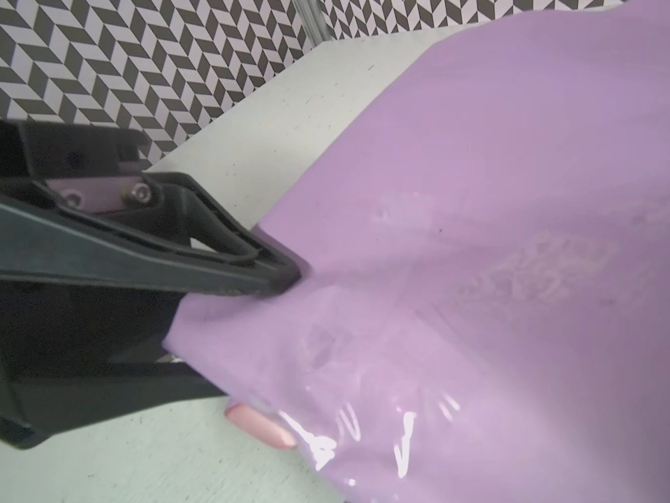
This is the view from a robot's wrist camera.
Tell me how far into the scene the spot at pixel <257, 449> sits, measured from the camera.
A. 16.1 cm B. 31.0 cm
A. 16.1 cm
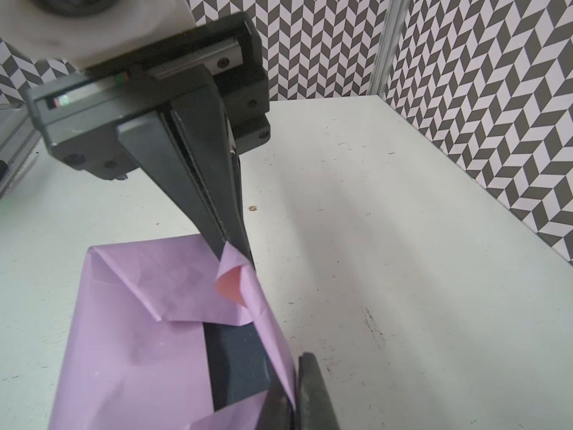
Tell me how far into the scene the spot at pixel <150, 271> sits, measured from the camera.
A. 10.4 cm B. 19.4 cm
A. 10.4 cm
